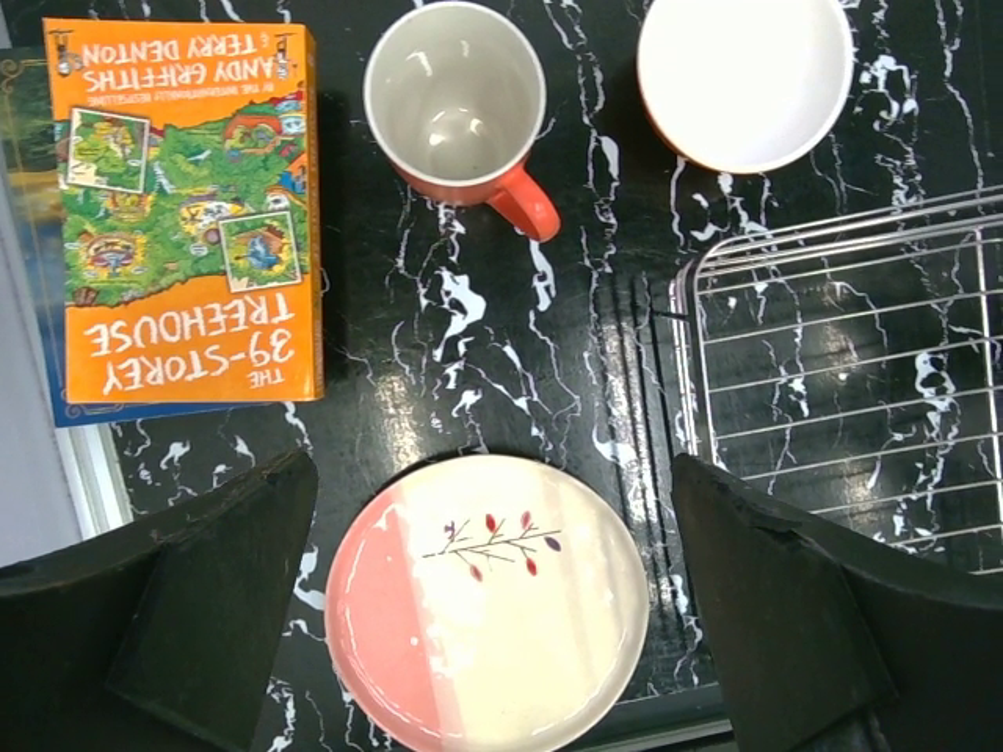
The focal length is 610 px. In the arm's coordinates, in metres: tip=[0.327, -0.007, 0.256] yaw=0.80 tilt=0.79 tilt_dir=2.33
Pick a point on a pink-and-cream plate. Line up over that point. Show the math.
Pink-and-cream plate: pixel (486, 618)
Where the gripper would land: (483, 384)
Error right in the image ≈ 0.003 m
Error up in the image ≈ -0.153 m
Image right, in the arm's axes = (cos(yaw), sin(yaw)) = (cos(0.80), sin(0.80)) = (0.697, 0.717)
Image up, in the arm's axes = (-sin(yaw), cos(yaw)) = (-0.717, 0.697)
Move = error right * image right + error up * image up = 0.003 * (0.697, 0.717) + (-0.153) * (-0.717, 0.697) = (0.112, -0.104) m
Goal = tip + move = (0.327, -0.007) + (0.112, -0.104) = (0.439, -0.111) m
Length of the move = sqrt(0.112^2 + (-0.104)^2) = 0.153 m
Lined up before the move (within 0.02 m)? 0.153 >= 0.02, so no
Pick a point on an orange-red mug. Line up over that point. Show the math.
Orange-red mug: pixel (455, 86)
Where the gripper would land: (483, 384)
Error right in the image ≈ -0.018 m
Error up in the image ≈ 0.169 m
Image right, in the arm's axes = (cos(yaw), sin(yaw)) = (cos(0.80), sin(0.80)) = (0.697, 0.717)
Image up, in the arm's axes = (-sin(yaw), cos(yaw)) = (-0.717, 0.697)
Move = error right * image right + error up * image up = -0.018 * (0.697, 0.717) + 0.169 * (-0.717, 0.697) = (-0.134, 0.105) m
Goal = tip + move = (0.327, -0.007) + (-0.134, 0.105) = (0.193, 0.098) m
Length of the move = sqrt((-0.134)^2 + 0.105^2) = 0.170 m
Lined up before the move (within 0.02 m)? 0.170 >= 0.02, so no
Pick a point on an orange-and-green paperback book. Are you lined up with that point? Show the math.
Orange-and-green paperback book: pixel (185, 121)
Where the gripper would land: (483, 384)
Error right in the image ≈ -0.158 m
Error up in the image ≈ 0.141 m
Image right, in the arm's axes = (cos(yaw), sin(yaw)) = (cos(0.80), sin(0.80)) = (0.697, 0.717)
Image up, in the arm's axes = (-sin(yaw), cos(yaw)) = (-0.717, 0.697)
Move = error right * image right + error up * image up = -0.158 * (0.697, 0.717) + 0.141 * (-0.717, 0.697) = (-0.211, -0.015) m
Goal = tip + move = (0.327, -0.007) + (-0.211, -0.015) = (0.116, -0.022) m
Length of the move = sqrt((-0.211)^2 + (-0.015)^2) = 0.212 m
Lined up (within 0.02 m)? 0.212 >= 0.02, so no
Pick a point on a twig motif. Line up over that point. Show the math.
Twig motif: pixel (489, 549)
Where the gripper would land: (483, 384)
Error right in the image ≈ 0.005 m
Error up in the image ≈ -0.107 m
Image right, in the arm's axes = (cos(yaw), sin(yaw)) = (cos(0.80), sin(0.80)) = (0.697, 0.717)
Image up, in the arm's axes = (-sin(yaw), cos(yaw)) = (-0.717, 0.697)
Move = error right * image right + error up * image up = 0.005 * (0.697, 0.717) + (-0.107) * (-0.717, 0.697) = (0.080, -0.071) m
Goal = tip + move = (0.327, -0.007) + (0.080, -0.071) = (0.407, -0.078) m
Length of the move = sqrt(0.080^2 + (-0.071)^2) = 0.107 m
Lined up before the move (within 0.02 m)? 0.107 >= 0.02, so no
